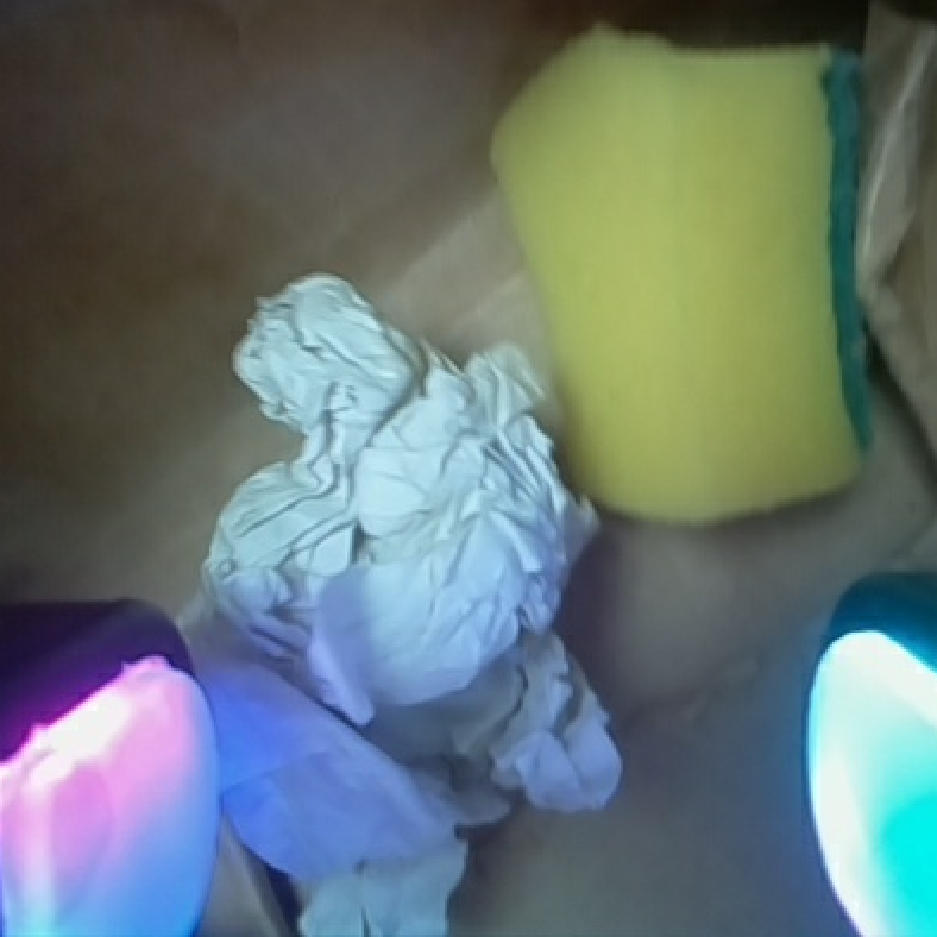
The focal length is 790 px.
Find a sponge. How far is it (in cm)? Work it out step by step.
Position in the image: (676, 184)
Endpoints: (672, 46), (688, 521)
Apparent size = sqrt((688 - 672)^2 + (521 - 46)^2) = 475 px
Physical size: about 5.0 cm
Depth = focal length * physical size / apparent size = 790 * 5.0 / 475 = 8.3 cm
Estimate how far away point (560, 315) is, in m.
0.09
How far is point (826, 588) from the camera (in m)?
0.10
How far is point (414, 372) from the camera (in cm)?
7.7
